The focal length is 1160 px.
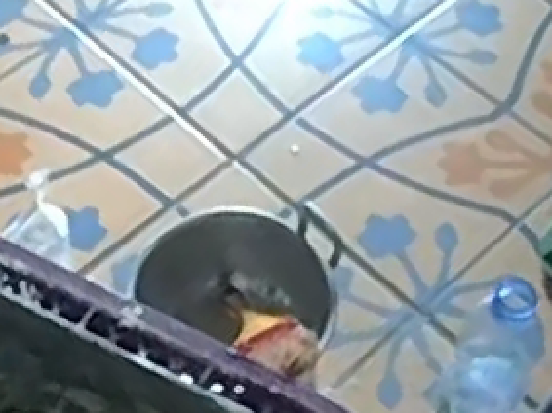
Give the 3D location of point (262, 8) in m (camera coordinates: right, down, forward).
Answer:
(-0.016, -0.229, 1.353)

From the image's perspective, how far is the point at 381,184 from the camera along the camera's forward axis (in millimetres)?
1174

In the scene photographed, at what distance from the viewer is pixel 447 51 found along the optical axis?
1285 mm

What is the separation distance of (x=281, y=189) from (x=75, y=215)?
21.0cm

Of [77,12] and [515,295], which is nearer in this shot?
[515,295]

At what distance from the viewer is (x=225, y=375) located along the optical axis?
728 millimetres

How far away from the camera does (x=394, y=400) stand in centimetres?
101.7

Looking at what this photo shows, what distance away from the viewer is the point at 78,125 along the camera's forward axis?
121.2 cm

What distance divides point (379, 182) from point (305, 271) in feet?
0.638

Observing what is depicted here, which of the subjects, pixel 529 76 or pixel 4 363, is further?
pixel 529 76

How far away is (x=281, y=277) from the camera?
3.416 feet

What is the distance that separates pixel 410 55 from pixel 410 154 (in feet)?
0.427

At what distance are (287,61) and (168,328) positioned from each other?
0.588m

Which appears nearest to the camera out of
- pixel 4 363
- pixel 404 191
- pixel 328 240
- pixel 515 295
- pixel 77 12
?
pixel 4 363

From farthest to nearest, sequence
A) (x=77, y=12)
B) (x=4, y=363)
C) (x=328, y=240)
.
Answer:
(x=77, y=12) → (x=328, y=240) → (x=4, y=363)

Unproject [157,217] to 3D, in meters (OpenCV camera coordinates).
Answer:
(-0.118, 0.011, 1.147)

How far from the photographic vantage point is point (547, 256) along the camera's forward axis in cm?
111.0

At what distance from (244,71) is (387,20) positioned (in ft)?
0.569

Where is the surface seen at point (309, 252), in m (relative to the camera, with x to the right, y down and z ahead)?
(0.029, 0.040, 1.008)

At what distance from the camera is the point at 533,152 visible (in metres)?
1.211

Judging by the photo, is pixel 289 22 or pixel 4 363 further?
pixel 289 22

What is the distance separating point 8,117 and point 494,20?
1.788 ft

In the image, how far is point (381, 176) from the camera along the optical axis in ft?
3.867
